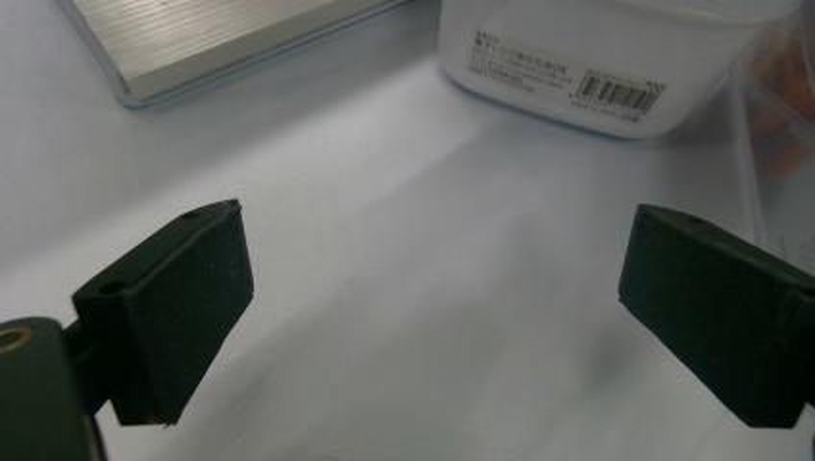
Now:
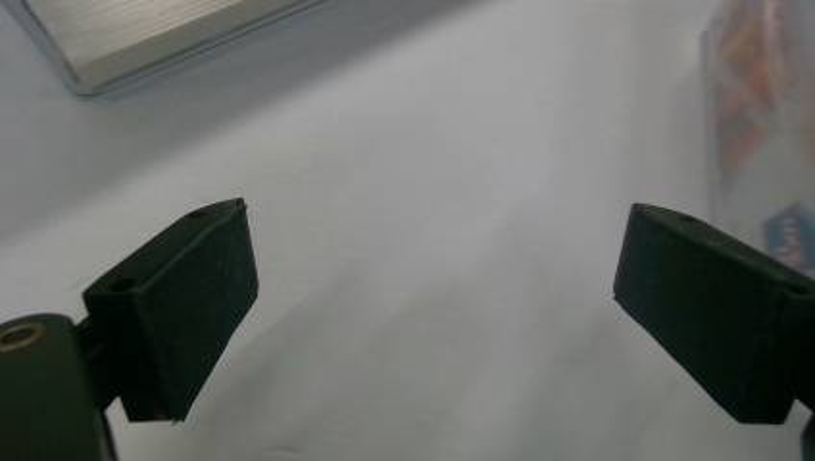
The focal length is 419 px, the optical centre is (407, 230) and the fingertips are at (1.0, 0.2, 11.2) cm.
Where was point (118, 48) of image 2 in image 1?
[168, 63]
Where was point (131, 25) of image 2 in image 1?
[180, 42]
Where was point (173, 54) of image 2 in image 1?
[218, 69]
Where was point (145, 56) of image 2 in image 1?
[192, 71]
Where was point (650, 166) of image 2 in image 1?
[686, 182]
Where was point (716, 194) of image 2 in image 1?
[757, 210]
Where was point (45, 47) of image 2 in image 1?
[101, 61]
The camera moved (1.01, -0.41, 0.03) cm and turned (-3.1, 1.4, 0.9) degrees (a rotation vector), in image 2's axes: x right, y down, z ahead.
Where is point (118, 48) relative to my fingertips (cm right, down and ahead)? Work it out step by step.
Same point in image 1: (168, 63)
Lens distortion: small
Corrected for the turn = (168, 63) rotated by (3.1, -1.4, -0.9) degrees = (145, 37)
Shift in x = 145 - 118 = 27 px
Pixels from centre = 145 - 407 = -262 px
Depth = (focal length * move right - pixels from centre * move ahead) / shift = (419 * 1.01 - (-262) * 0.03) / 27 = (423.19 - (-7.86)) / 27 = 431.05 / 27 = 16.0 cm
Right of the camera ~ -11.2 cm
Down from the camera ~ -7.0 cm
From the fingertips = (right, down, depth) - fingertips = (-11.2, -7.0, 16.0) - (1.0, 0.2, 11.2) = (-12.2, -7.2, 4.8) cm
If I closed now, would that point be between the fingertips? no
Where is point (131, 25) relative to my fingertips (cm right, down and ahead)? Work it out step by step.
Same point in image 1: (180, 42)
Lens distortion: small
Corrected for the turn = (180, 42) rotated by (3.1, -1.4, -0.9) degrees = (157, 15)
Shift in x = 157 - 131 = 26 px
Pixels from centre = 157 - 407 = -250 px
Depth = (focal length * move right - pixels from centre * move ahead) / shift = (419 * 1.01 - (-250) * 0.03) / 26 = (423.19 - (-7.5)) / 26 = 430.69 / 26 = 16.6 cm
Right of the camera ~ -11.1 cm
Down from the camera ~ -8.2 cm
From the fingertips = (right, down, depth) - fingertips = (-11.1, -8.2, 16.6) - (1.0, 0.2, 11.2) = (-12.1, -8.4, 5.4) cm
If I closed now, would that point be between the fingertips? no
